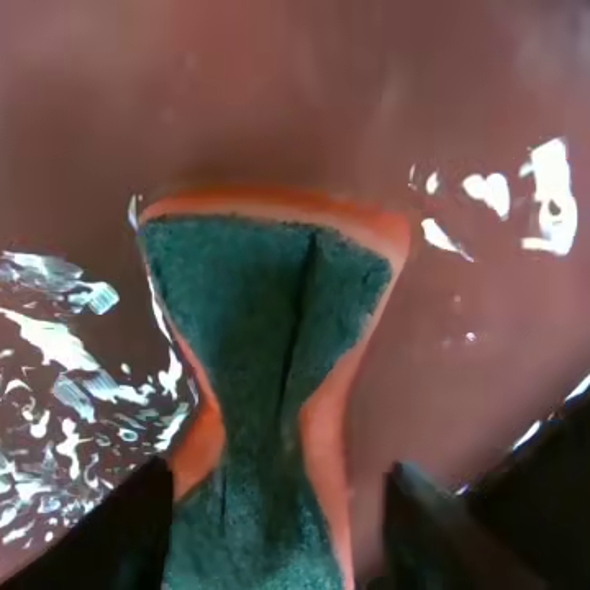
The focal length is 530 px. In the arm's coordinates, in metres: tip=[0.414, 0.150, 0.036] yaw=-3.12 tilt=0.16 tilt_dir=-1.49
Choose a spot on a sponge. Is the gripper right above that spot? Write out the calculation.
Sponge: pixel (263, 328)
Going straight down, the gripper lands at: (275, 464)
Error right in the image ≈ -0.002 m
Error up in the image ≈ 0.028 m
Image right, in the arm's axes = (cos(yaw), sin(yaw)) = (cos(-3.12), sin(-3.12)) = (-1.000, -0.022)
Image up, in the arm's axes = (-sin(yaw), cos(yaw)) = (0.022, -1.000)
Move = error right × image right + error up × image up = -0.002 × (-1.000, -0.022) + 0.028 × (0.022, -1.000) = (0.003, -0.028) m
Target = tip + move = (0.414, 0.150) + (0.003, -0.028) = (0.417, 0.122) m
Distance to move = √(0.003² + (-0.028)²) = 0.028 m
Lined up (within 0.02 m)? 0.028 ≥ 0.02, so no
